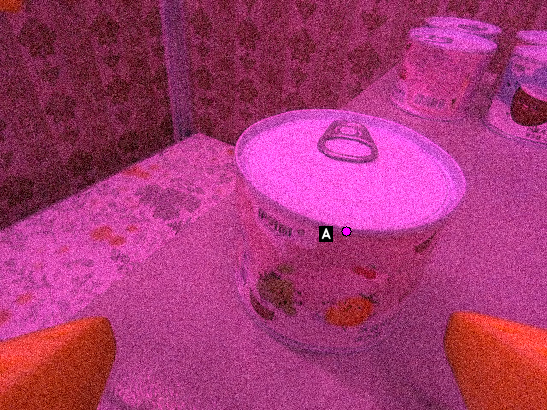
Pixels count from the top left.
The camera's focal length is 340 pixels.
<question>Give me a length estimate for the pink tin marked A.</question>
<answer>It measures roughly 94 millimetres.</answer>
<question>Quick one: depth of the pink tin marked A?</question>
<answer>About 85 millimetres.</answer>
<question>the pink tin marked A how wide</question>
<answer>Around 64 millimetres across.</answer>
